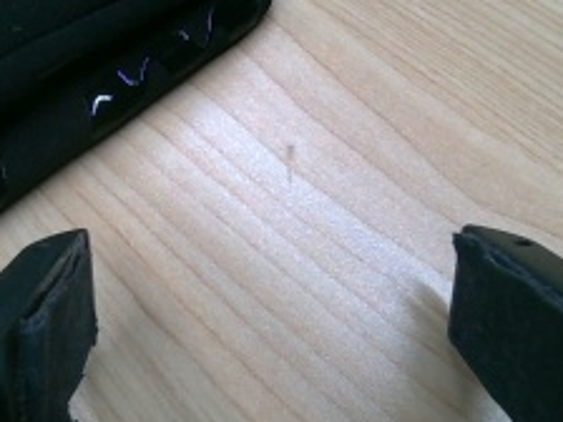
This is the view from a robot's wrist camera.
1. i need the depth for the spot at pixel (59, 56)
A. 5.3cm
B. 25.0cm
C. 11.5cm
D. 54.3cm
C. 11.5cm
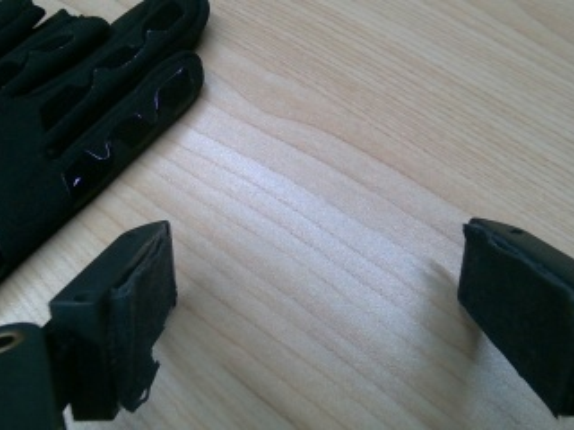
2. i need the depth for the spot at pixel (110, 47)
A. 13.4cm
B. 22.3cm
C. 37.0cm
A. 13.4cm
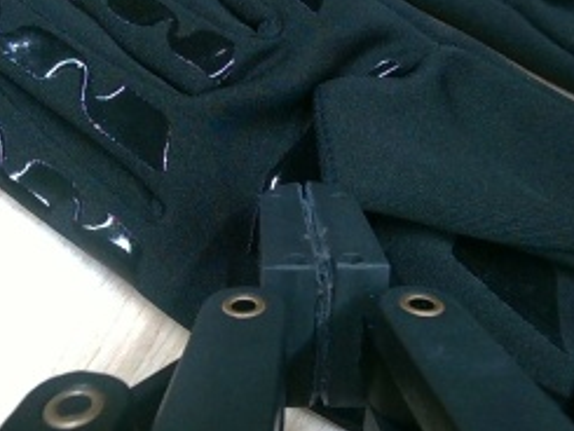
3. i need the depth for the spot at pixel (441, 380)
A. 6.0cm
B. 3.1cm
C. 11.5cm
A. 6.0cm
